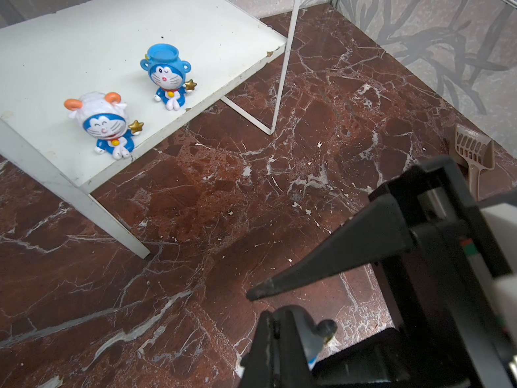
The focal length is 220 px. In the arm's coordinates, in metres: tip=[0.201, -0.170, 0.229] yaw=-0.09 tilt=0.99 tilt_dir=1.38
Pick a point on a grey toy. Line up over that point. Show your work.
Grey toy: pixel (316, 334)
Spot straight below the gripper: (248, 331)
Offset right in the image ≈ 0.020 m
Offset up in the image ≈ -0.003 m
Image right, in the arm's axes = (cos(yaw), sin(yaw)) = (cos(-0.09), sin(-0.09)) = (0.996, -0.090)
Image up, in the arm's axes = (-sin(yaw), cos(yaw)) = (0.090, 0.996)
Move = offset right × image right + offset up × image up = 0.020 × (0.996, -0.090) + (-0.003) × (0.090, 0.996) = (0.020, -0.005) m
Goal = tip + move = (0.201, -0.170) + (0.020, -0.005) = (0.221, -0.175) m
Length of the move = √(0.020² + (-0.005)²) = 0.021 m
Lined up already (within 0.02 m)? 0.021 ≥ 0.02, so no
